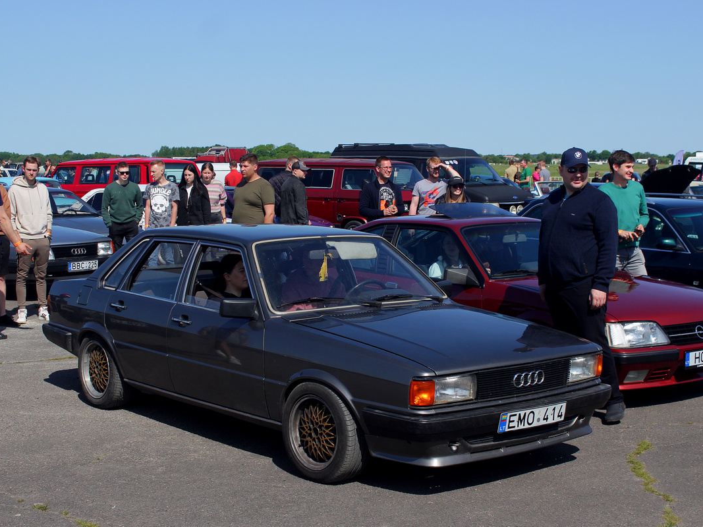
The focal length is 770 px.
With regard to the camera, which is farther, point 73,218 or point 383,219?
point 73,218

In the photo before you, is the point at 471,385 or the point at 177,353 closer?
the point at 471,385

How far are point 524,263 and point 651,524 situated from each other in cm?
323

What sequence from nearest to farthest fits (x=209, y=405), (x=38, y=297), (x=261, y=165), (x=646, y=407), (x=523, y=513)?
1. (x=523, y=513)
2. (x=209, y=405)
3. (x=646, y=407)
4. (x=38, y=297)
5. (x=261, y=165)

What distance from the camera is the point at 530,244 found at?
271 inches

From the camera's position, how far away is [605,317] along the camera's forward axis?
5.49 meters

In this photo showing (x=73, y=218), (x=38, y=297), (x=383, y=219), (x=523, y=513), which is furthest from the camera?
(x=73, y=218)

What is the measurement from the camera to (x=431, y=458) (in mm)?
3944

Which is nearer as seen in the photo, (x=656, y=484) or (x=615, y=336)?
(x=656, y=484)

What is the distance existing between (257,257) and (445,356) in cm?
148

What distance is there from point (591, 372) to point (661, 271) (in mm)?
4402

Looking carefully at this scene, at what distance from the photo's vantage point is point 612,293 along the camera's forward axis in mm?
6035

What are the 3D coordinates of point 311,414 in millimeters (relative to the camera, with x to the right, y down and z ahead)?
(-222, 845, 4302)

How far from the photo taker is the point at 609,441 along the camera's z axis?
5.10 meters

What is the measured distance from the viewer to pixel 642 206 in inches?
289

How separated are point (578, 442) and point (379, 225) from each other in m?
3.15

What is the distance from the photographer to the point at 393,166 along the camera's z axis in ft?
58.4

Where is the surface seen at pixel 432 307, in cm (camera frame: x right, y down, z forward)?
(53, 29, 504)

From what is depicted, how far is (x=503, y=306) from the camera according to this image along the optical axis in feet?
20.4

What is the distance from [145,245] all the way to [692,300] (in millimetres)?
4255

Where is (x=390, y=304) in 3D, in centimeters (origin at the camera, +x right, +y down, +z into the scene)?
(25, 26, 499)

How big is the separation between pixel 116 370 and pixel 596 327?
3.50m

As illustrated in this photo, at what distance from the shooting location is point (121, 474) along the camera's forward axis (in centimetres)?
447
